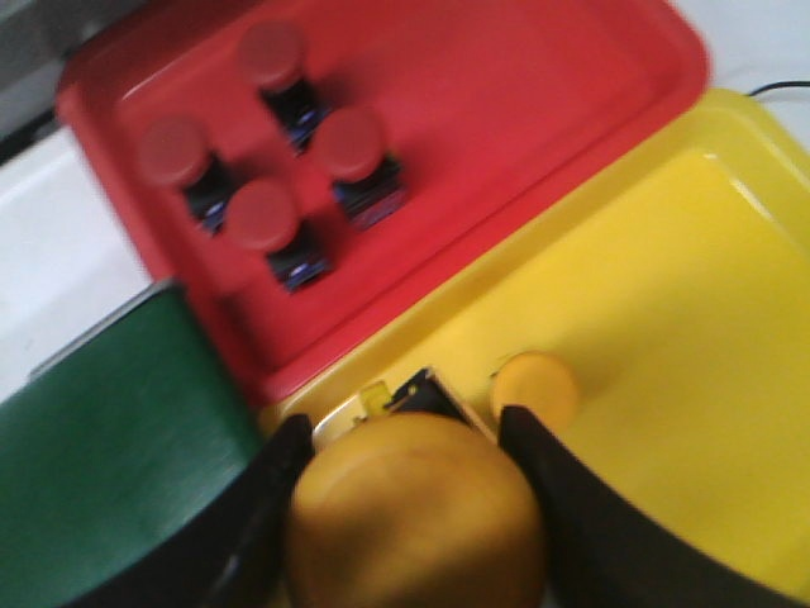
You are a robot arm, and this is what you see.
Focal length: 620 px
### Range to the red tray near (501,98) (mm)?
About 386 mm

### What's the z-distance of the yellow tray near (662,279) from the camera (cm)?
About 35.1 cm

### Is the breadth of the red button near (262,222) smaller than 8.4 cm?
Yes

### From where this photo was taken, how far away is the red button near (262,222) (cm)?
About 29.8 cm

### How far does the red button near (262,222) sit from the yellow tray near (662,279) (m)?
About 0.221 m

